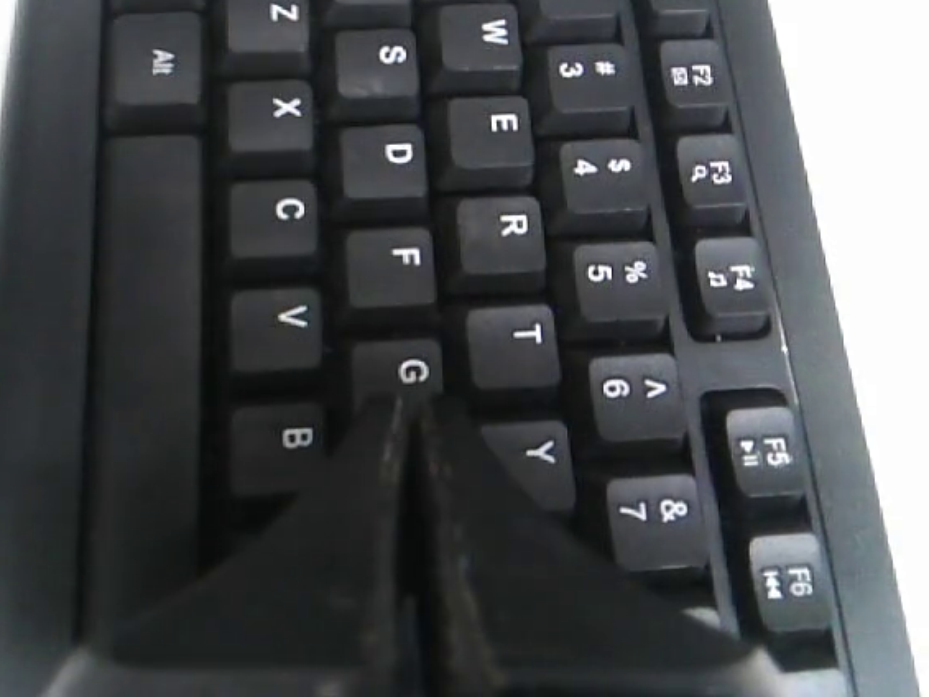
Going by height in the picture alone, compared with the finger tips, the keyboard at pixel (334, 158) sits higher.
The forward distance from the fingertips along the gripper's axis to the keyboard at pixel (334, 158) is 1.4 inches.
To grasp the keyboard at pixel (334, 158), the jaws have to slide left.
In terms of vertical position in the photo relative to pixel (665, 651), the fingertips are further up.
